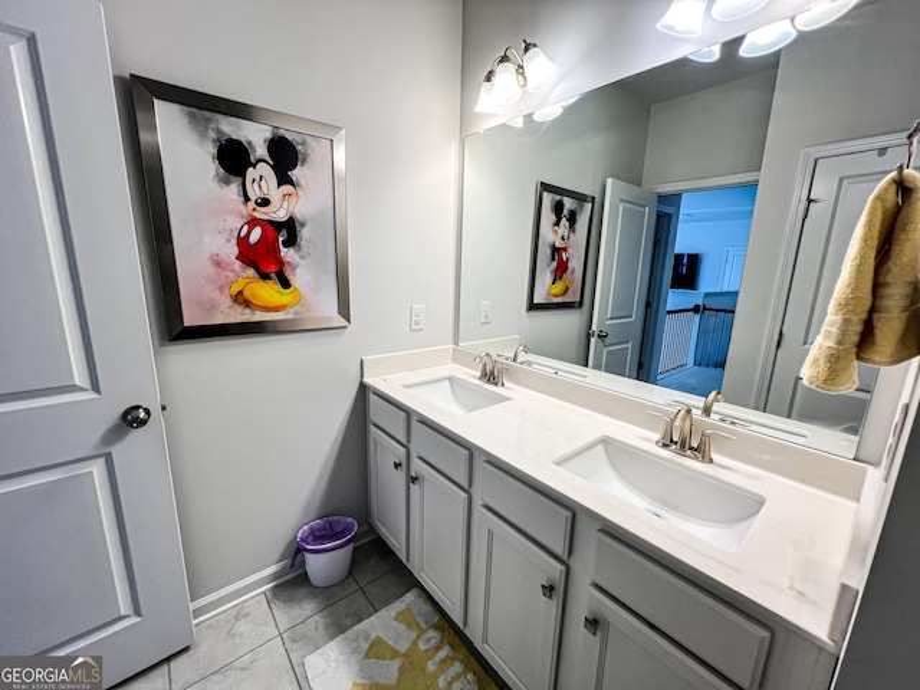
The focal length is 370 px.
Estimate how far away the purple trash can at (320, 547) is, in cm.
162.0
